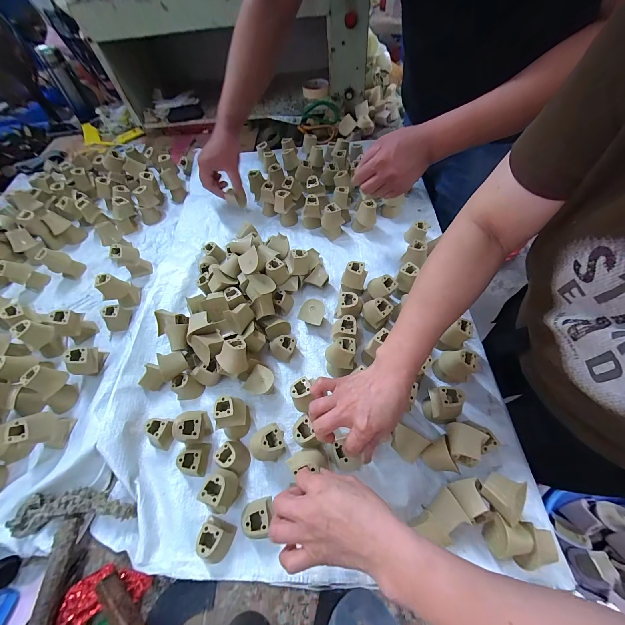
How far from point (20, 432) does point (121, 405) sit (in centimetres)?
12.2

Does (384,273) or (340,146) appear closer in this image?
(384,273)

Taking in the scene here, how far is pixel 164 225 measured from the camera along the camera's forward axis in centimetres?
68.0

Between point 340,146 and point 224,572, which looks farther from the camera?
point 340,146

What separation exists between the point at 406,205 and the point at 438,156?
0.690 feet

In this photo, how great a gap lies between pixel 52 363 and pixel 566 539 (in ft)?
3.099

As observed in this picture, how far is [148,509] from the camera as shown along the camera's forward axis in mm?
382

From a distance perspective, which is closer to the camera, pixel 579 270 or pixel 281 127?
pixel 579 270

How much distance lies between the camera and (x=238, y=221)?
0.670 meters

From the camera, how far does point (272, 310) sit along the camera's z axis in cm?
48.4

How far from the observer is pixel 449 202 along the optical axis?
0.669 meters

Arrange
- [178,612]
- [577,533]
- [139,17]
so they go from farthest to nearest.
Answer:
[139,17] → [577,533] → [178,612]

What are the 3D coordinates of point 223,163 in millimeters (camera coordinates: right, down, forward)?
(-194, -323, 595)

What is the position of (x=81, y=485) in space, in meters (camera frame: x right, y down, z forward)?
(-0.332, 0.249, 0.393)

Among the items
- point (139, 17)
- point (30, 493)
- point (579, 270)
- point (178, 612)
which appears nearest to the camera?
point (579, 270)

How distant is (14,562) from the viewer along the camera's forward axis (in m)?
0.346

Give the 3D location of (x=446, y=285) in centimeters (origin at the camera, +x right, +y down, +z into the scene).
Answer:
(14.5, -3.0, 29.8)

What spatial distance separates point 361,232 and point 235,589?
0.635 m

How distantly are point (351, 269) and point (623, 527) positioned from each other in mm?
622

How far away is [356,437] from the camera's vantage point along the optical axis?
0.309 m

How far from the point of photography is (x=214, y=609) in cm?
33.2

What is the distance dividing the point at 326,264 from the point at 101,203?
65.9cm

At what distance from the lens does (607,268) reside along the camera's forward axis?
0.662 feet
